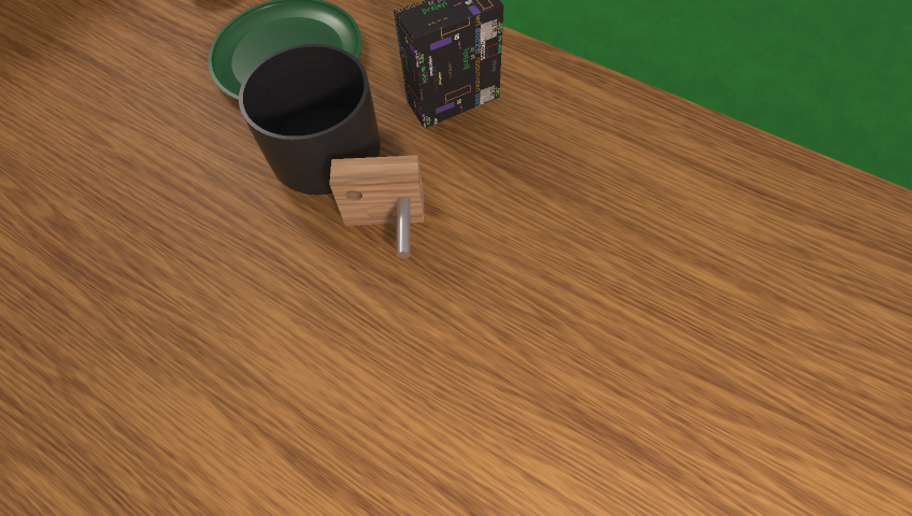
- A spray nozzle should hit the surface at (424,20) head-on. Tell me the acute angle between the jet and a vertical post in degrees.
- 0 deg
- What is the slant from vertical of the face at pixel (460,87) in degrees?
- 0 deg
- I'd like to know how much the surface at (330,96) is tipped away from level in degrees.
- 88 deg
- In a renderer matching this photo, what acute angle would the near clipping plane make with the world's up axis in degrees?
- 61 deg
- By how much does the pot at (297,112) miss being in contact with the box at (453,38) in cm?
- 5 centimeters
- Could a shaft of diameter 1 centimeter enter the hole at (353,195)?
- yes
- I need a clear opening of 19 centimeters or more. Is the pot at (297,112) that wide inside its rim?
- no
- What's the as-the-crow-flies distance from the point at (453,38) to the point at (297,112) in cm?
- 23 centimeters
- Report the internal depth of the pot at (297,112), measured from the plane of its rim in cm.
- 10 centimeters
